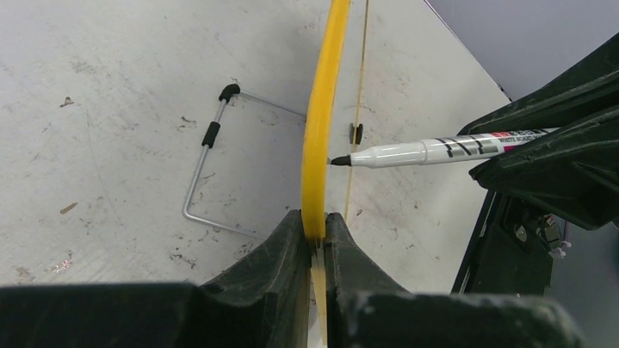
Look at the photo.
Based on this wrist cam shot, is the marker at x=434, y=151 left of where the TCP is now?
No
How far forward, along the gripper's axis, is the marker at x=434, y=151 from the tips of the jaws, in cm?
Around 1.2 centimeters
